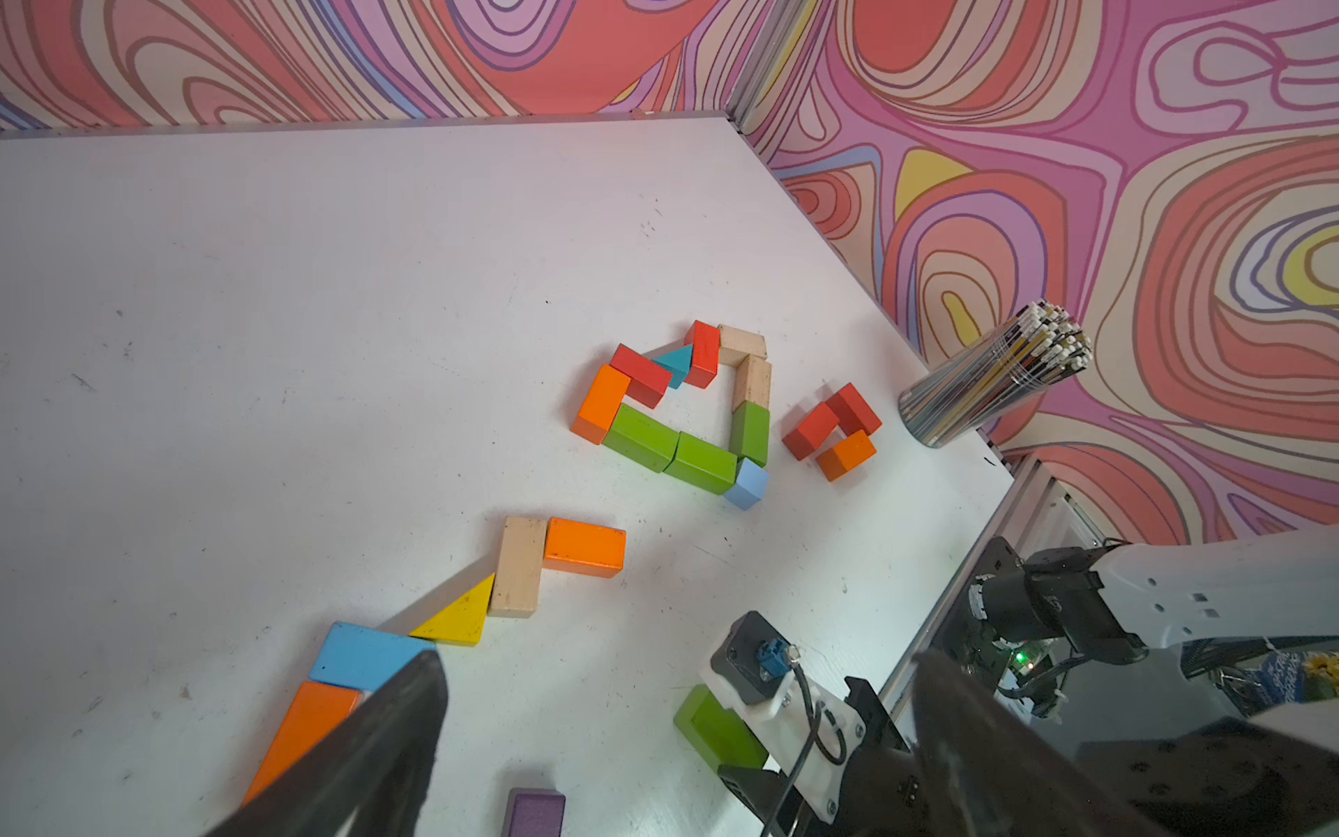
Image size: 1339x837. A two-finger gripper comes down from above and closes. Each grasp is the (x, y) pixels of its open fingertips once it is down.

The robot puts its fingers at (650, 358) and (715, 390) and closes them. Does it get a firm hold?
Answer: Yes

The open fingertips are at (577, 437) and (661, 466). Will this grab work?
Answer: No

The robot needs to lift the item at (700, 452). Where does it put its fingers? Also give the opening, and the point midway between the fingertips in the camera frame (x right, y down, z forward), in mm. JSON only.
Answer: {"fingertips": [[606, 357], [685, 393]], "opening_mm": 87, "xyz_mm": [-25, -33, 472]}

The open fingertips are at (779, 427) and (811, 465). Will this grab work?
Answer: Yes

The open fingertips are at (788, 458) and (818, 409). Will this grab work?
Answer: Yes

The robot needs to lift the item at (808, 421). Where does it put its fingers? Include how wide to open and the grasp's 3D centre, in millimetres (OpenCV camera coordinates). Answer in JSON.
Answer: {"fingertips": [[782, 453], [812, 402]], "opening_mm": 89, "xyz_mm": [141, 16, 525]}

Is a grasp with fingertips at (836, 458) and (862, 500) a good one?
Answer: No

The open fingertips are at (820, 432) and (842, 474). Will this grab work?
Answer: No

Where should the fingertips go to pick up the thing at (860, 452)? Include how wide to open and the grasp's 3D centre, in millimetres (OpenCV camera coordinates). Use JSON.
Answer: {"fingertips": [[829, 439], [854, 478]], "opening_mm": 49, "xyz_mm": [191, 50, 528]}

